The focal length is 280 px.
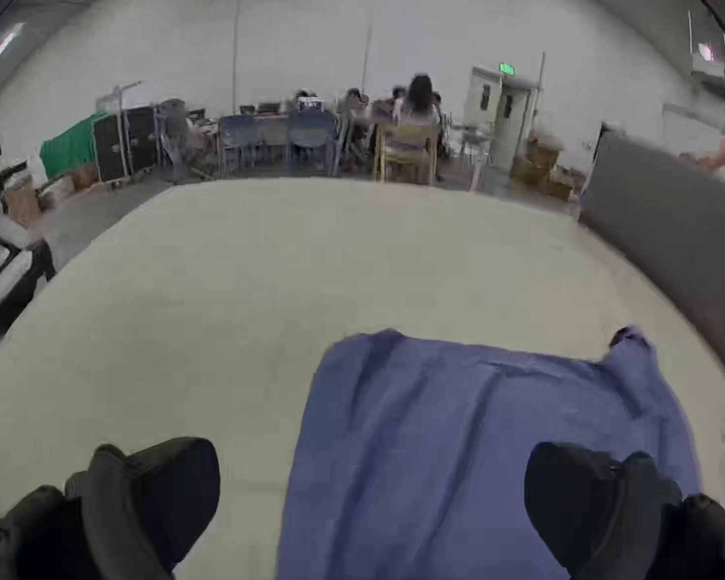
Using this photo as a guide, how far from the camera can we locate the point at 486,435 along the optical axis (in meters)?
0.26

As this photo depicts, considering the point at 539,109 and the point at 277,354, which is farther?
the point at 539,109

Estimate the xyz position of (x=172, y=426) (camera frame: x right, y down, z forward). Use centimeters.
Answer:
(-22.3, 15.3, 24.9)

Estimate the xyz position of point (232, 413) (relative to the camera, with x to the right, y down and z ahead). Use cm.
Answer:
(-15.0, 13.8, 27.5)

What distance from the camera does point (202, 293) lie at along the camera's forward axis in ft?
1.45

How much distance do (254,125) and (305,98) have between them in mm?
736

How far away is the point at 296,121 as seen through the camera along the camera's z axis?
2359 mm

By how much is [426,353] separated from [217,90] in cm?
644.0

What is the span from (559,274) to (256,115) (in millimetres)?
3550

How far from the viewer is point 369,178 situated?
3.14 meters

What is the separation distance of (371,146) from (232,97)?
10.437 ft

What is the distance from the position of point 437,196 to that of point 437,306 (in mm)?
695

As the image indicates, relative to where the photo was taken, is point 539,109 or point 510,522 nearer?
point 510,522

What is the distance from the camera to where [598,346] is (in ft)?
1.28

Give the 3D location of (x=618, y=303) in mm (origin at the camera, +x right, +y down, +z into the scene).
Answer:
(659, 21, 517)

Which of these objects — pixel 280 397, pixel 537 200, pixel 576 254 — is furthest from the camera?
pixel 537 200

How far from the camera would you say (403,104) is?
2146mm

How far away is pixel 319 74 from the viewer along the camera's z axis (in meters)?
4.26

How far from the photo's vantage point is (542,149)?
449.2 cm

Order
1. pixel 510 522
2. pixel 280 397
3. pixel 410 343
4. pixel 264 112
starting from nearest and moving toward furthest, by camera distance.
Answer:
1. pixel 510 522
2. pixel 280 397
3. pixel 410 343
4. pixel 264 112

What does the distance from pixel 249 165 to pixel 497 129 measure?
517.1 centimetres

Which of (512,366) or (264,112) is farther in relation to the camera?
(264,112)

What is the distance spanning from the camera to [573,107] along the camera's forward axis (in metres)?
4.28
